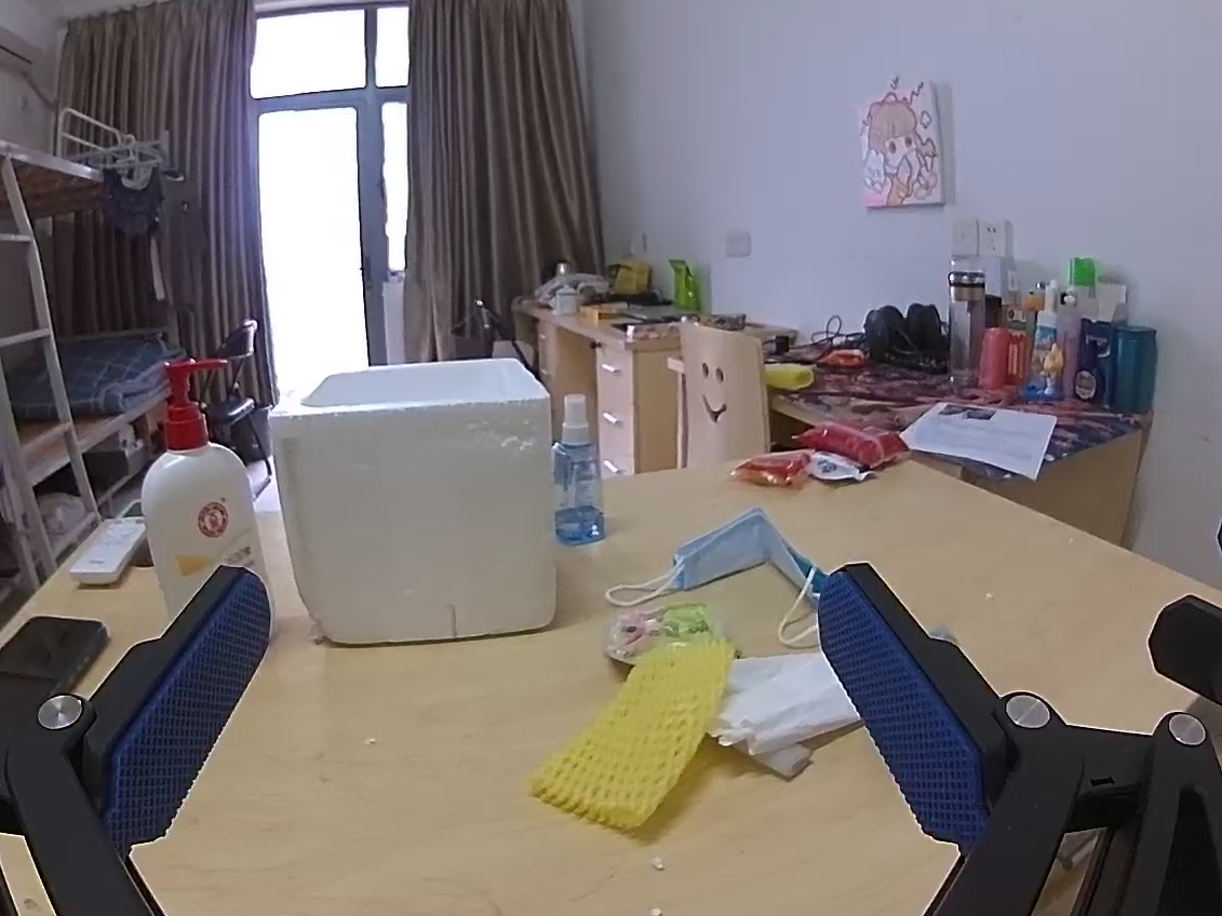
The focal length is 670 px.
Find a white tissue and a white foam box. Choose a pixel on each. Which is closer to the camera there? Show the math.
White tissue: at (780, 702), depth ≈ 30.0 cm
White foam box: at (414, 473), depth ≈ 39.5 cm
Comparison: 30.0 < 39.5
Closer to the camera: white tissue
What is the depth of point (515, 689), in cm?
36.5
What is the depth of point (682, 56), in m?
2.579
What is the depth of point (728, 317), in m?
2.405
